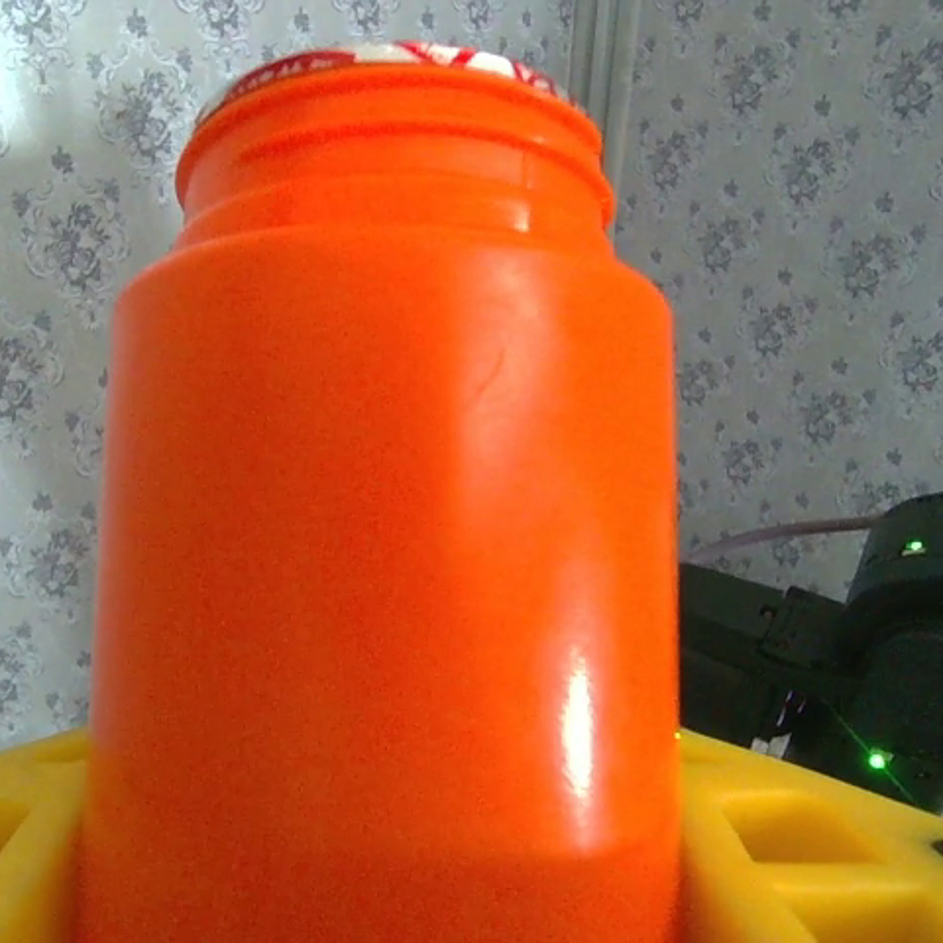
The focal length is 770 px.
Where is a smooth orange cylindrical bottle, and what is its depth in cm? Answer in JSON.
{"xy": [386, 678], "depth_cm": 5.4}
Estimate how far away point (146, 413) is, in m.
0.062
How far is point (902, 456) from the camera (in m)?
0.619
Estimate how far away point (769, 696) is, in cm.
31.0
